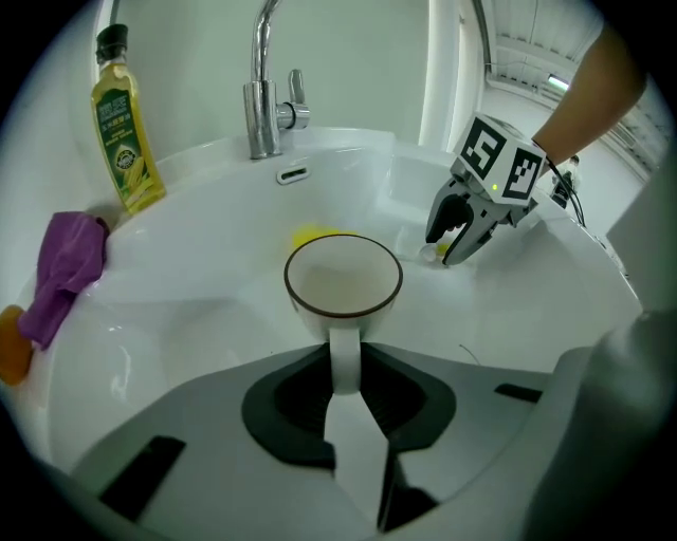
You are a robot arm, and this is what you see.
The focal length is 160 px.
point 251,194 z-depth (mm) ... 157
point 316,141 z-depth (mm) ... 275
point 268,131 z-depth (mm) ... 164
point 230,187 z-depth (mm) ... 139
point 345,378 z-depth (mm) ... 91
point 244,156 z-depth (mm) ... 187
